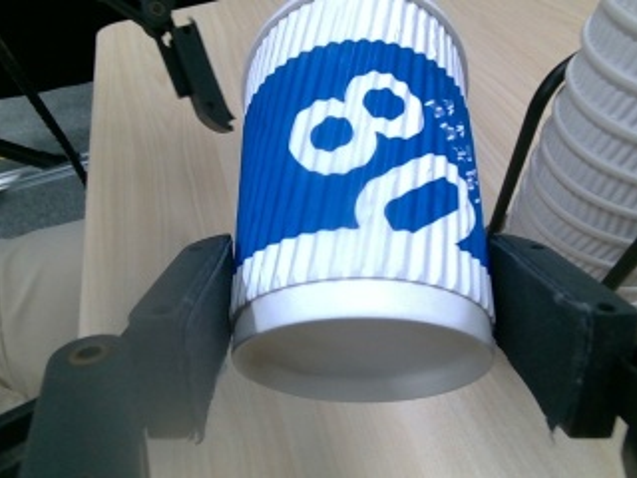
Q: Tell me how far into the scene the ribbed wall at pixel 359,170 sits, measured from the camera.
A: 7.8 centimeters.
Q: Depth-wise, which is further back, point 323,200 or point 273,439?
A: Point 273,439.
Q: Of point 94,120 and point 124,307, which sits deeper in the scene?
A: Point 94,120.
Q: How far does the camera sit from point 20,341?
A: 35.5 centimeters.
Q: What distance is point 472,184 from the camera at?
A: 8.7 centimeters.
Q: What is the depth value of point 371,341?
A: 7.8 centimeters.
